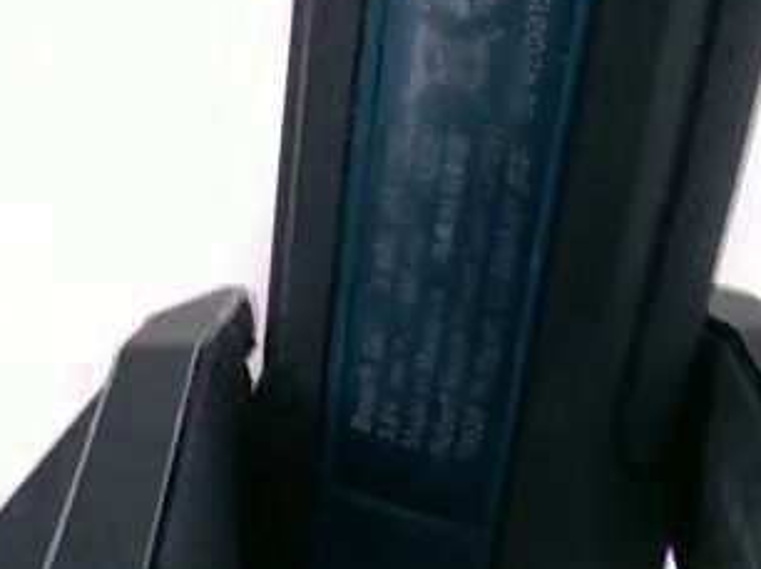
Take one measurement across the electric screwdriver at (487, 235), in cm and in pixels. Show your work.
Physical size ≈ 3.3 cm
Opposite edges: (277, 213), (715, 259)
Size in the image = √((715 - 277)² + (259 - 213)²) = 440 px
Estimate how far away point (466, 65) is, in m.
0.063
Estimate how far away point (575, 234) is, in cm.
6.5
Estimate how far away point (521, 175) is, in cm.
6.4
